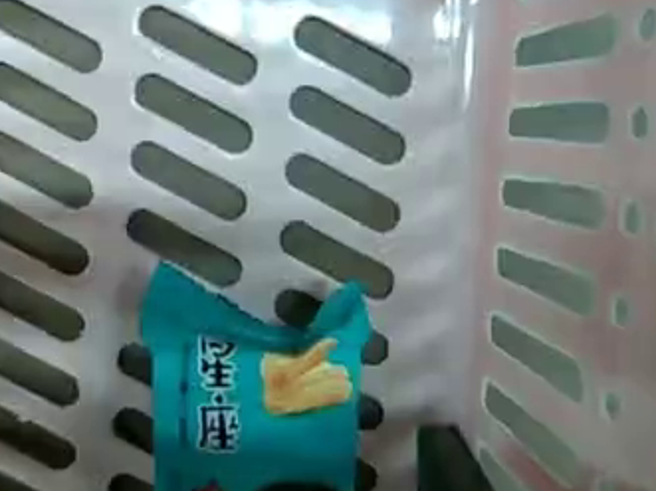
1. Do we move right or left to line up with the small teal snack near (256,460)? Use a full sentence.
From the hand's current position, the small teal snack near (256,460) is to the right.
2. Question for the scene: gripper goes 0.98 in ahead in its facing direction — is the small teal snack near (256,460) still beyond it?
No
